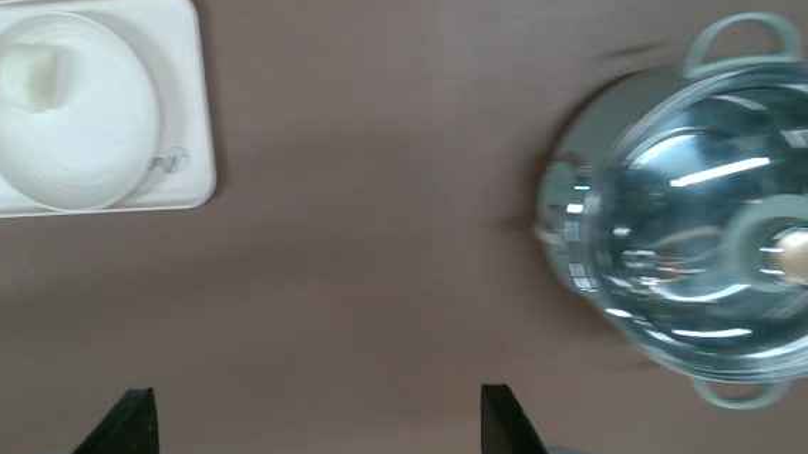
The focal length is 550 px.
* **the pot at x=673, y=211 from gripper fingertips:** 44.5 cm
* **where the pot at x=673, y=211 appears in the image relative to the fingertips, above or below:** above
